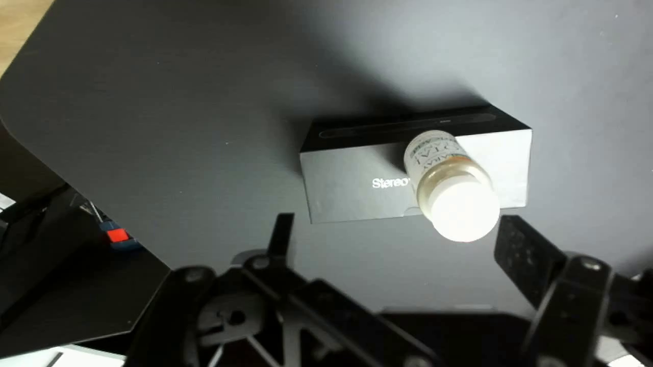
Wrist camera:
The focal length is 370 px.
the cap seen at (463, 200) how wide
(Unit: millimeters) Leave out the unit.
41
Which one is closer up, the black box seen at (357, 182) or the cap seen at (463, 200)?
cap
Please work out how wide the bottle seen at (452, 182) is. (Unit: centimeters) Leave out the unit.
4.6
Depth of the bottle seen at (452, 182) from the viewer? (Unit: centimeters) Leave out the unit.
22.8
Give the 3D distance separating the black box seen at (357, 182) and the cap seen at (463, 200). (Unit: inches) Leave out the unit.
5.1
